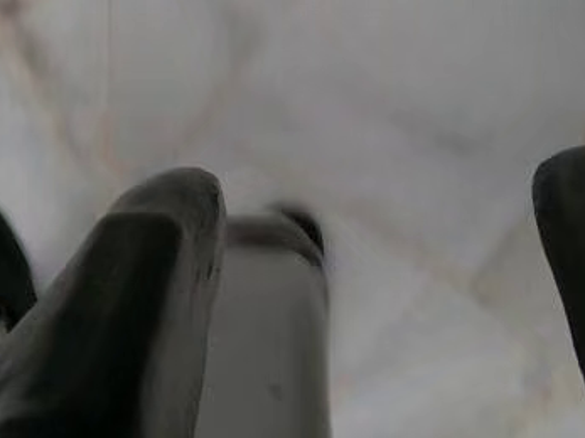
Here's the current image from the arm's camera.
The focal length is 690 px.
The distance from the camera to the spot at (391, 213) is 62.6 centimetres.
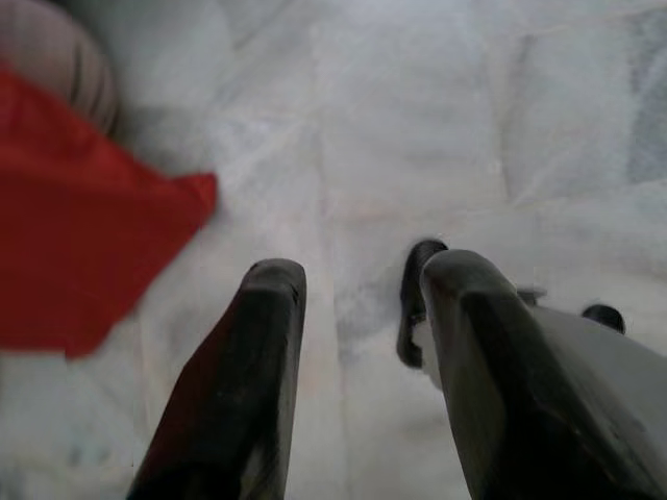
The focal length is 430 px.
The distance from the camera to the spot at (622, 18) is 59.7 centimetres.
